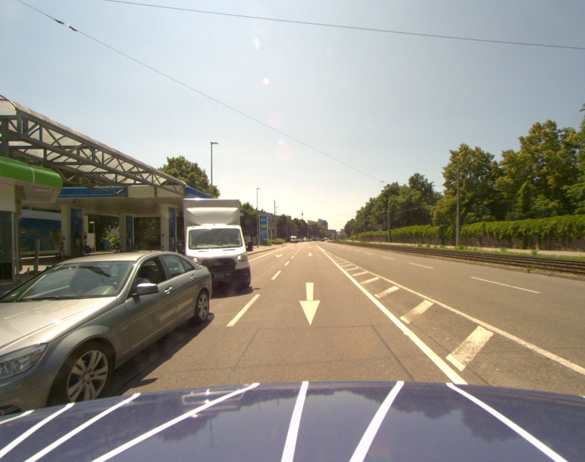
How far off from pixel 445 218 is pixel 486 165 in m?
9.27

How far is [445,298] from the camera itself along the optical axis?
720 centimetres

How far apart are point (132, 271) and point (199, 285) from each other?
5.34 ft

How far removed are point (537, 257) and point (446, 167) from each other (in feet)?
94.6

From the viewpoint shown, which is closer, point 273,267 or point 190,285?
point 190,285

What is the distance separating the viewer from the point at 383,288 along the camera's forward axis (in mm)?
8684

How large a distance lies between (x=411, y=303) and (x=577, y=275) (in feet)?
30.3

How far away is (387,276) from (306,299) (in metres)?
4.98

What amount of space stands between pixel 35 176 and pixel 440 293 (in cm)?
1299

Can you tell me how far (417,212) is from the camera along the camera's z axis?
63.9 m

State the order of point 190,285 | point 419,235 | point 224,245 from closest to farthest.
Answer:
1. point 190,285
2. point 224,245
3. point 419,235

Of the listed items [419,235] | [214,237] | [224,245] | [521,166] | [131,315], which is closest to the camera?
[131,315]

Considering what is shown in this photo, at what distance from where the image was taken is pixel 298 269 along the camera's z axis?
15.0 m

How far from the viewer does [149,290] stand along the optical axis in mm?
4631

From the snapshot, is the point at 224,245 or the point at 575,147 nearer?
the point at 224,245

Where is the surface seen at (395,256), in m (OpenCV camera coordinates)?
(8.76, 2.16, 23.28)

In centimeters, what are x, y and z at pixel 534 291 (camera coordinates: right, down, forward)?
(720, 179, 792)

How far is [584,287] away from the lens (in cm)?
838

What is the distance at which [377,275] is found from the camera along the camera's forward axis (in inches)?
464

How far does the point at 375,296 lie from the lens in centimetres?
776

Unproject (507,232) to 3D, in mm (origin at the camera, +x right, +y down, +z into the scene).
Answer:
(22726, 174, 28457)

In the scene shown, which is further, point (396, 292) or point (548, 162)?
point (548, 162)

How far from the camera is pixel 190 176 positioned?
48922 mm
